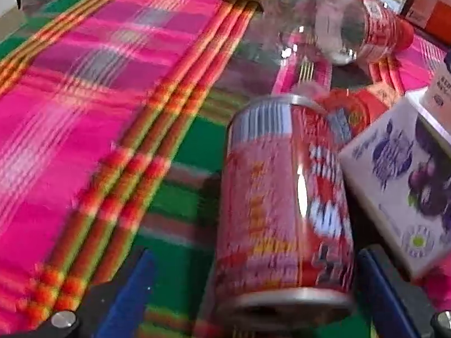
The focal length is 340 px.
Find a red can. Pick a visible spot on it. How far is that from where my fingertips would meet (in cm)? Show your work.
Where the fingertips would meet: pixel (254, 250), depth ≈ 13.1 cm
Red can: pixel (285, 253), depth ≈ 9.8 cm
Ahead = object depth - fingertip depth = 9.8 - 13.1 = -3.3 cm
Right of the fingertips ≈ 0.9 cm
Down from the fingertips ≈ -0.8 cm
Straight-line distance = √(ahead² + right² + down²) = √((-3.3)² + 0.9² + (-0.8)²) = 3.5 cm
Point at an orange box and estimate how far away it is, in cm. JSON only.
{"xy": [449, 10], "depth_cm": 33.7}
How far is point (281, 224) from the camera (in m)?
0.104
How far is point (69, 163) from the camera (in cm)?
15.3
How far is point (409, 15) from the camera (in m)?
0.369
